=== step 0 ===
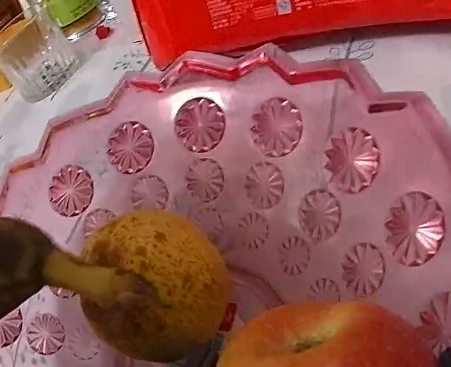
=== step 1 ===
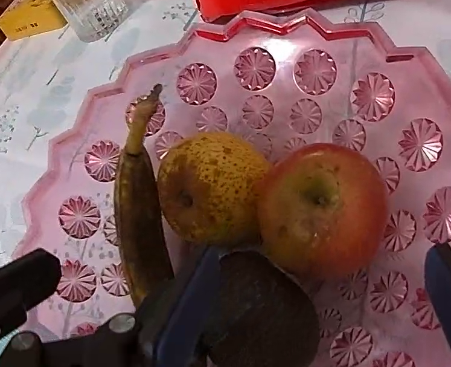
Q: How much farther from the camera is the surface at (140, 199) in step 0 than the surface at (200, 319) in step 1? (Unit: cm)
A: 11.6 cm.
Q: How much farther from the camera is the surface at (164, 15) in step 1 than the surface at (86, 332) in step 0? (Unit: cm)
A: 19.8 cm.
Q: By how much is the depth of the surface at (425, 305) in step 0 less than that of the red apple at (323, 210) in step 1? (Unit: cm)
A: 3.1 cm.
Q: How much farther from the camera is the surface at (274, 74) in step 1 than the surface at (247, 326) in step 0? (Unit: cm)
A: 13.5 cm.
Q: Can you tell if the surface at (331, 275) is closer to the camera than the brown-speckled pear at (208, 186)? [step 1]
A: Yes.
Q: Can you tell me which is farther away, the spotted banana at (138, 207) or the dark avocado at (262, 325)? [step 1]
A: The spotted banana.
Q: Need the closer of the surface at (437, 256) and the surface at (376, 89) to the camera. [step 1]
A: The surface at (437, 256).
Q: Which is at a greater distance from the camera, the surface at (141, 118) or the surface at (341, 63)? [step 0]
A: The surface at (141, 118).
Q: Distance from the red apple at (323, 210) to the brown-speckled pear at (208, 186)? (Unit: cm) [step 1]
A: Approx. 6.3 cm.
